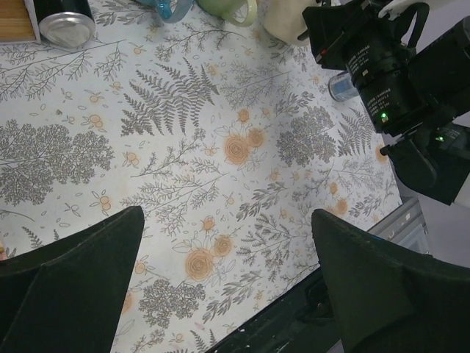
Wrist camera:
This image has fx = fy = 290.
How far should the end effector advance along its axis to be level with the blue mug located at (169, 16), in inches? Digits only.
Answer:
12.1
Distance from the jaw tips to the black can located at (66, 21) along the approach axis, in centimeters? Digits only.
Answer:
22.0
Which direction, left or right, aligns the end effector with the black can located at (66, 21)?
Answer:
left
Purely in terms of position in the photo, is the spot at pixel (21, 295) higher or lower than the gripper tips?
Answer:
lower
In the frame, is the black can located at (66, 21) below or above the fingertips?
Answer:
above
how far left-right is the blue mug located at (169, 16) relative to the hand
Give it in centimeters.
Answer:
left: 7.7
